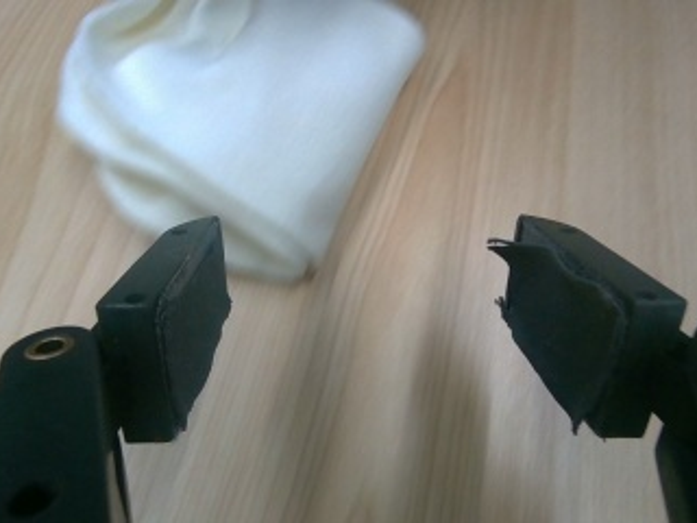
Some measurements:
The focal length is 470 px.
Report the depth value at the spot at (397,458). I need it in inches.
Approximately 4.5 inches.

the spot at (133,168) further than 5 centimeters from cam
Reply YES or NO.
YES

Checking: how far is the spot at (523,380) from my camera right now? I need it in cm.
Its depth is about 12.2 centimeters.

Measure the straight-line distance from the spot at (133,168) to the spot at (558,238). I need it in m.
Somewhere around 0.114 meters.

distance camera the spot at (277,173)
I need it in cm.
About 13.5 centimeters.

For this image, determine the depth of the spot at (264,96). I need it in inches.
I'd estimate 5.8 inches.

